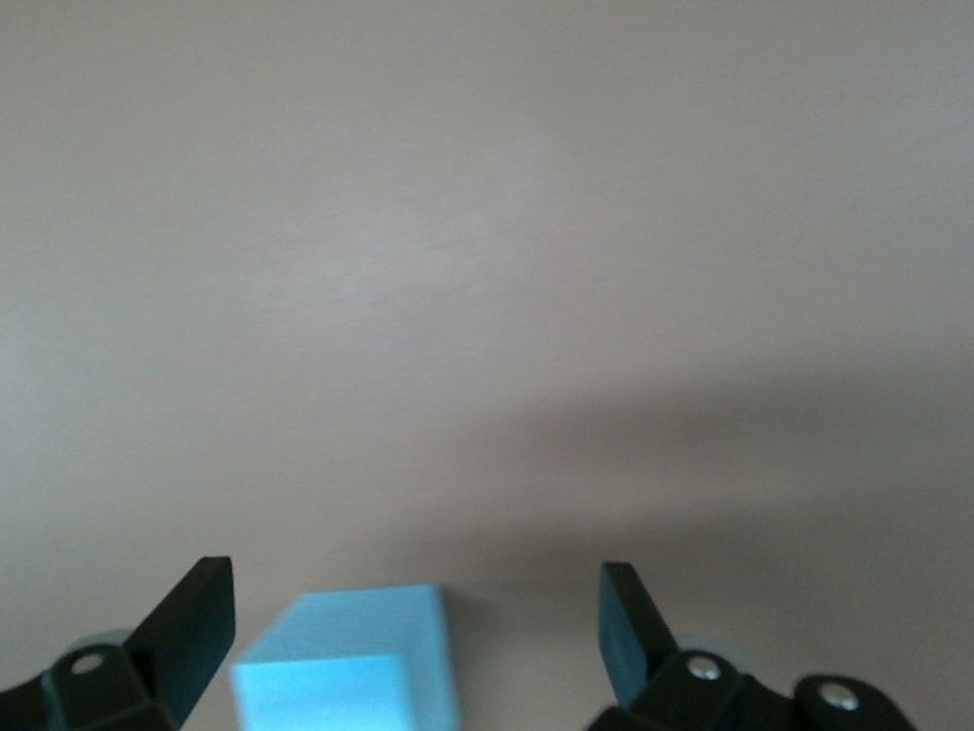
Does the blue block lie closer than 0.16 m to the tips of the claw? (Y/N)
Answer: Y
